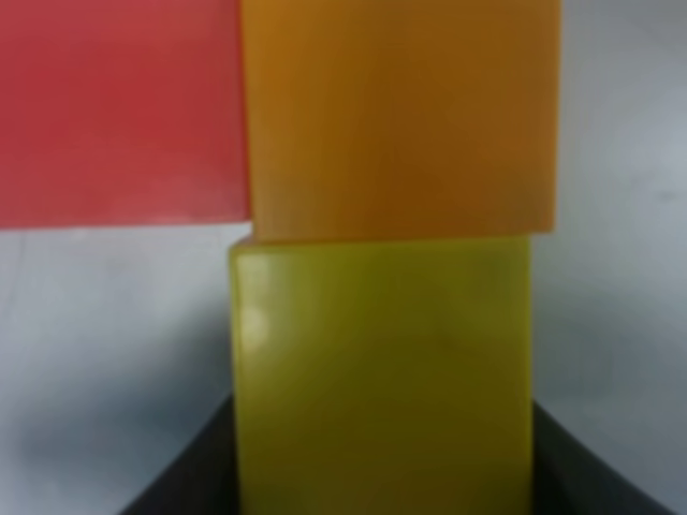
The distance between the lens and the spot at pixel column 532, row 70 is 8 cm.
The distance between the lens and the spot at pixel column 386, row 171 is 8 cm.
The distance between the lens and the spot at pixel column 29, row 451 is 13 cm.
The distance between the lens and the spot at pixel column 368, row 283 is 8 cm.
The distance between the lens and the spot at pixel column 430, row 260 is 8 cm.
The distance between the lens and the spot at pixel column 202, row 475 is 9 cm.
